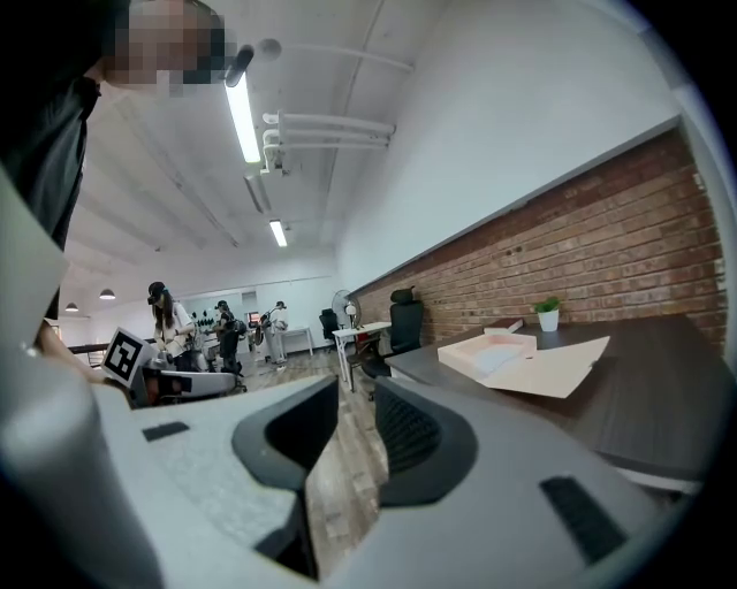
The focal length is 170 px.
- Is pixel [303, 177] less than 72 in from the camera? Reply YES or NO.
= NO.
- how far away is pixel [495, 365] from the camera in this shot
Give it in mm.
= 467
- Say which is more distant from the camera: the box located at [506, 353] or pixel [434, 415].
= box located at [506, 353]
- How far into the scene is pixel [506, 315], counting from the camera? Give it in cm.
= 94.6
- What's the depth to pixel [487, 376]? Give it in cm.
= 43.3
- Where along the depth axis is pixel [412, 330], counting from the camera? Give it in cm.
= 169.2
